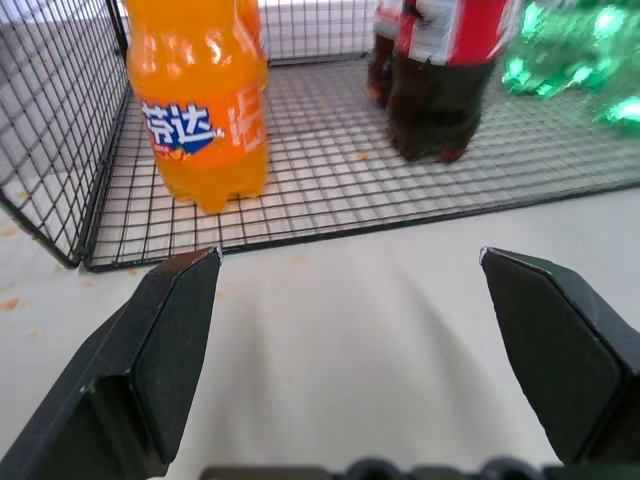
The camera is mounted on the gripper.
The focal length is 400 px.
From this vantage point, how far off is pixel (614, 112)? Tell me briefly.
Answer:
Measured from the camera, pixel (614, 112) is 11.8 in away.
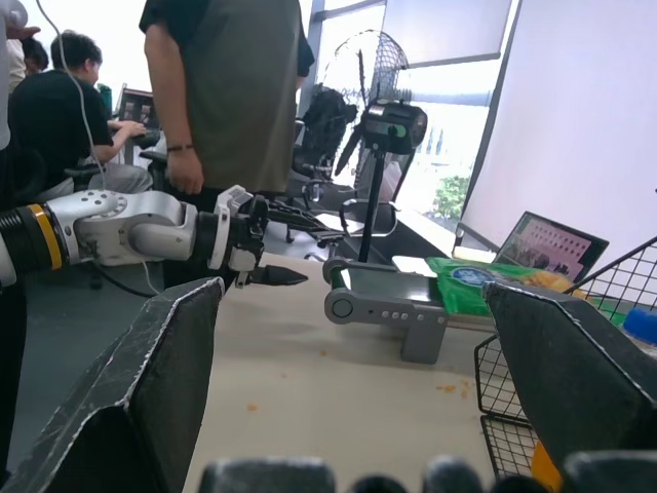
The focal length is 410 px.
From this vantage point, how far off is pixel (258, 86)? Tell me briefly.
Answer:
Measured from the camera, pixel (258, 86) is 37.5 in away.
